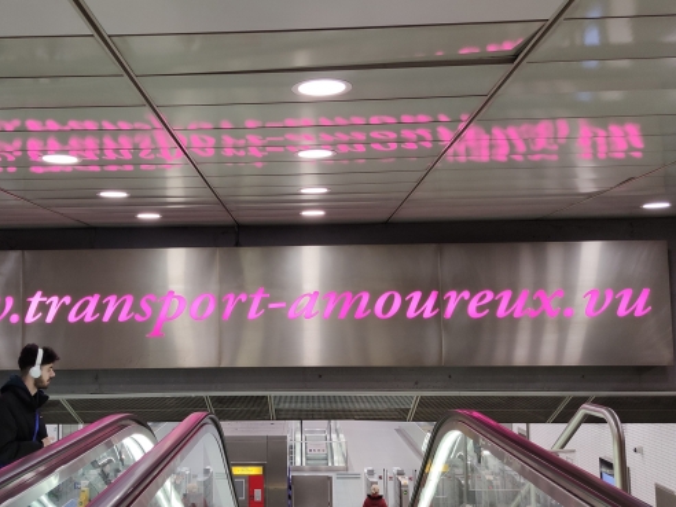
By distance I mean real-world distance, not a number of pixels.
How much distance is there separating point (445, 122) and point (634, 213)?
390 centimetres

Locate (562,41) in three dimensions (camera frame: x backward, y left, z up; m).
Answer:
(-2.18, -0.65, 0.62)

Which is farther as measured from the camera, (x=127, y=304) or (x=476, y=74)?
(x=127, y=304)

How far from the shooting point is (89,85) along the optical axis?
7.72ft

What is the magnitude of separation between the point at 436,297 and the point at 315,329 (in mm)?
1086

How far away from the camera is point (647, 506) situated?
6.06 ft

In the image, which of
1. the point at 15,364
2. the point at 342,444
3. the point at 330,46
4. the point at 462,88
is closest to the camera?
the point at 330,46

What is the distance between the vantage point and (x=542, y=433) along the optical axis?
13226 millimetres

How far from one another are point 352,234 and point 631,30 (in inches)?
181

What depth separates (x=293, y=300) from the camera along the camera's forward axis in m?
6.22

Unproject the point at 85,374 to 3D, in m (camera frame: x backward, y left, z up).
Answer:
(-6.27, 2.30, -1.11)

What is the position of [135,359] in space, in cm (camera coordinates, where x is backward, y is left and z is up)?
(-607, 178, -93)

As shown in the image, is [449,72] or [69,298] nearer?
[449,72]

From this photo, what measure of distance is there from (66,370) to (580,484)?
17.0 ft

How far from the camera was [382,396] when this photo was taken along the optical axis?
6.56 meters

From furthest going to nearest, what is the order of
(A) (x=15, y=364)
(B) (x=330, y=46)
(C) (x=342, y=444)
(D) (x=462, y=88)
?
(C) (x=342, y=444) → (A) (x=15, y=364) → (D) (x=462, y=88) → (B) (x=330, y=46)

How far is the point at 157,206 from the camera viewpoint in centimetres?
523

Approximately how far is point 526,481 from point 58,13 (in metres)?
2.27

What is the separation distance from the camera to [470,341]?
630cm

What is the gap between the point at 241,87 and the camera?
8.09ft

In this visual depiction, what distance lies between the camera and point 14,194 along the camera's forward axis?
176 inches

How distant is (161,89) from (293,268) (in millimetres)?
3873

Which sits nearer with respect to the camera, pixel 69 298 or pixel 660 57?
pixel 660 57
